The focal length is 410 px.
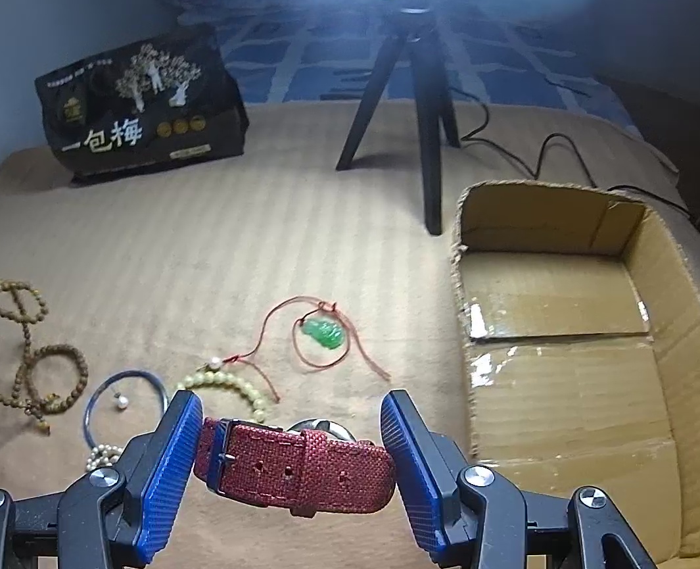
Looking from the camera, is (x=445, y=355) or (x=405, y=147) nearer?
(x=445, y=355)

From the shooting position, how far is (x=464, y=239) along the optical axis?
295mm

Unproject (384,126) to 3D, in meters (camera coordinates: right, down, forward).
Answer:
(0.043, -0.176, 0.429)

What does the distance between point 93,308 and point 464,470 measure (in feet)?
1.09

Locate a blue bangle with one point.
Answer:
(125, 383)

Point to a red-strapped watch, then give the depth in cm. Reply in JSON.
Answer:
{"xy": [300, 464], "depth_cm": 9.2}

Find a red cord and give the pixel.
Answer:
[323,333]

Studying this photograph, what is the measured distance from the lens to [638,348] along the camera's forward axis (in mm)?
241

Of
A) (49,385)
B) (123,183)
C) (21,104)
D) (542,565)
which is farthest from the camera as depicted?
(21,104)

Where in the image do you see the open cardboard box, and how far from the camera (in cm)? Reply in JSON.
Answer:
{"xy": [570, 375], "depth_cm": 23.5}

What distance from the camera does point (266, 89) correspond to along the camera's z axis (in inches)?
21.35

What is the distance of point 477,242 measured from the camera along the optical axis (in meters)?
0.30

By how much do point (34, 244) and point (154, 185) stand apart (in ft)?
0.54

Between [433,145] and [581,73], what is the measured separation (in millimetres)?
525

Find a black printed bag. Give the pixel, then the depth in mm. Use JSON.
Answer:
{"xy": [142, 119], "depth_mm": 370}

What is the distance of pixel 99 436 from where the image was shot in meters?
0.23

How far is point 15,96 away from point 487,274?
78.4cm

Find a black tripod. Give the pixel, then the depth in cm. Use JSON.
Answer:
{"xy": [430, 109], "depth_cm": 28.7}

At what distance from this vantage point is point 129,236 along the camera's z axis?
35.3cm

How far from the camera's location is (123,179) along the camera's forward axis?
1.366 ft

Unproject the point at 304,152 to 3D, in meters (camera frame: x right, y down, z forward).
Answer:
(-0.045, -0.140, 0.411)

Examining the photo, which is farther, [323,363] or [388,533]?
[323,363]

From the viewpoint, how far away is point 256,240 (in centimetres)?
33.4
